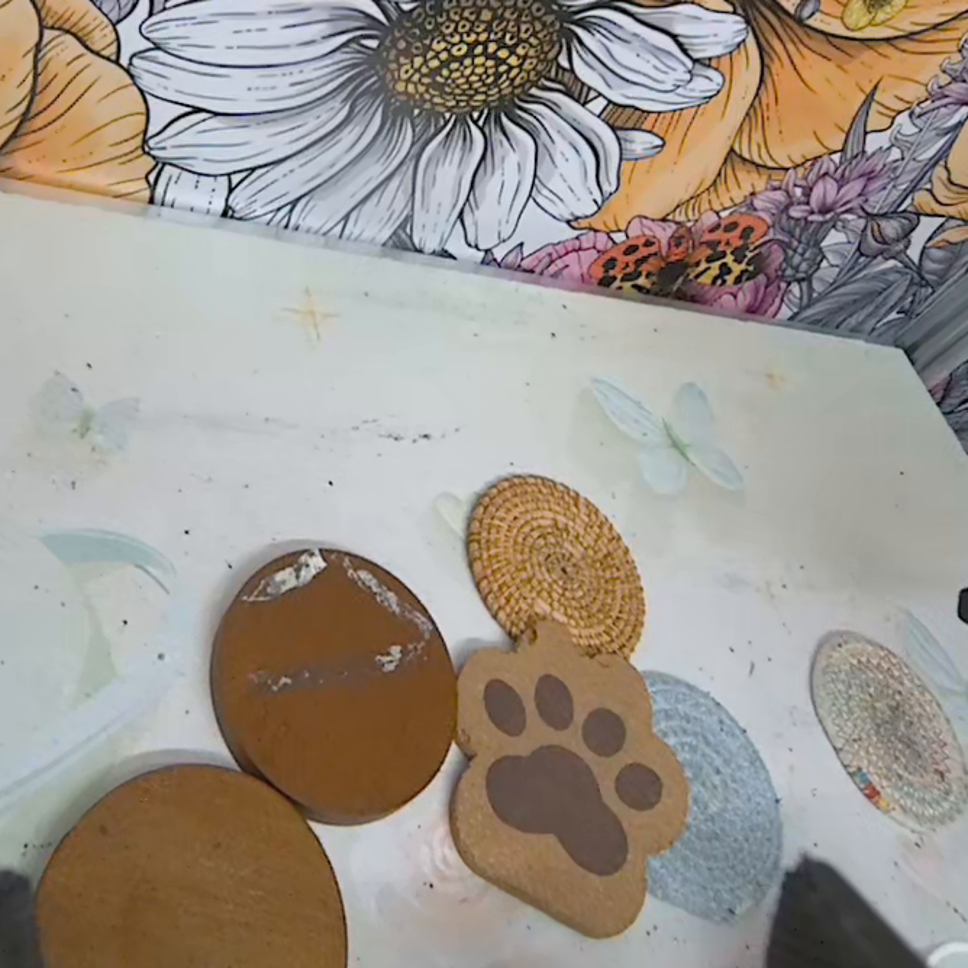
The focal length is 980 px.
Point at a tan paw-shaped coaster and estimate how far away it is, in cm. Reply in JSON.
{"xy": [567, 812], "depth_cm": 42.8}
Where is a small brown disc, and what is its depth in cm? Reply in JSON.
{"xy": [335, 673], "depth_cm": 41.4}
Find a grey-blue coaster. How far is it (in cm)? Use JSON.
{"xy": [722, 865], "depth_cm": 45.6}
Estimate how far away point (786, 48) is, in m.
0.592
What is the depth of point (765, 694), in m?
0.539
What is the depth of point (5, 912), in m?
0.090
